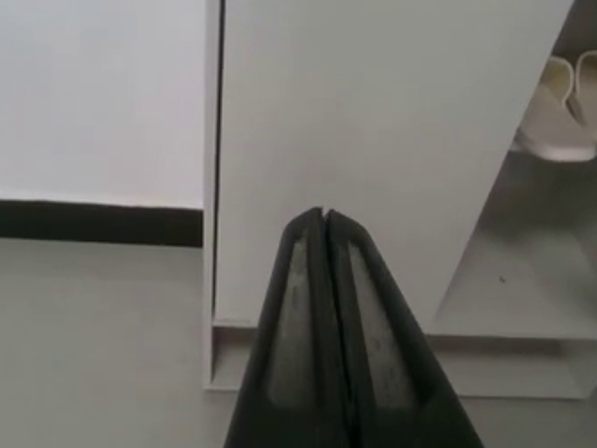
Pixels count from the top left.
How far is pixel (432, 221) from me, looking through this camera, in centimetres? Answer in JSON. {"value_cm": 51.0}
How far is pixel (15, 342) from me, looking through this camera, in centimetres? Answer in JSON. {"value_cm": 65.5}
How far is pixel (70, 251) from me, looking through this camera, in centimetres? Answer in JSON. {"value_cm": 75.3}
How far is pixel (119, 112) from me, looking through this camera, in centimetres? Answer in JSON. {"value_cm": 67.4}
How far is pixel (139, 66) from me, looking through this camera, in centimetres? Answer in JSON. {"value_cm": 64.4}
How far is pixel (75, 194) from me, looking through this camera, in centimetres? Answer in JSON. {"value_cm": 73.0}
